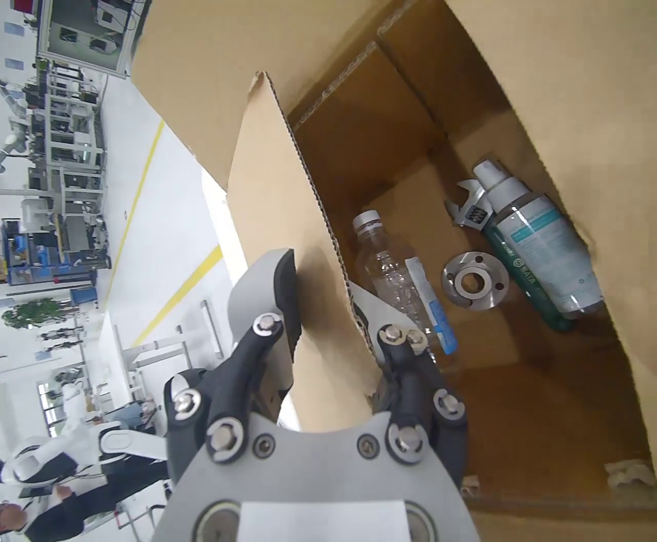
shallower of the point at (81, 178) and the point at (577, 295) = point at (577, 295)
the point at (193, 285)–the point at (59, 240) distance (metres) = 3.64
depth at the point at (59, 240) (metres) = 3.71
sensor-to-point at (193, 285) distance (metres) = 2.04
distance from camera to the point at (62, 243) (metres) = 3.73
